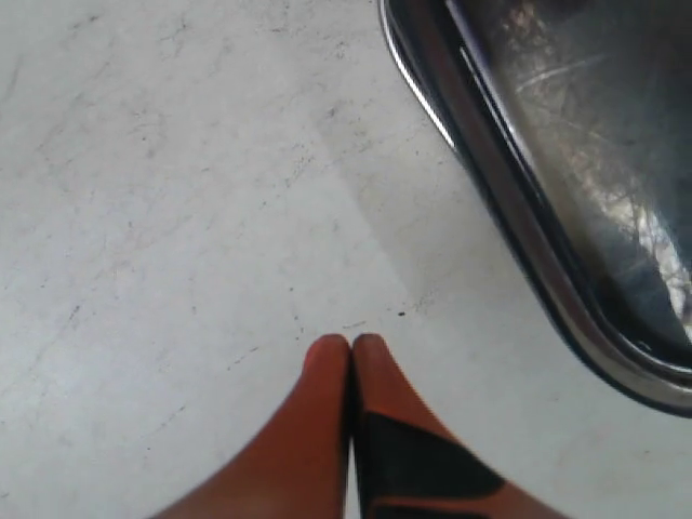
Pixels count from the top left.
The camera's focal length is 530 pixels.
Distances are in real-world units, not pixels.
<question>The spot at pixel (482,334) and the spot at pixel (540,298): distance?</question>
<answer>2.4 cm</answer>
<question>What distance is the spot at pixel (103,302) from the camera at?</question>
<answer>19.8 cm</answer>
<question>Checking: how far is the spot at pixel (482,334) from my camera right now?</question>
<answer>19.5 cm</answer>
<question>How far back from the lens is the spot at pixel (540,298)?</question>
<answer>19.2 cm</answer>
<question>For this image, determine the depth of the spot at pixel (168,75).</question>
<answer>19.2 cm</answer>
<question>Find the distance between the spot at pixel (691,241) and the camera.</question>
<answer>18.8 cm</answer>
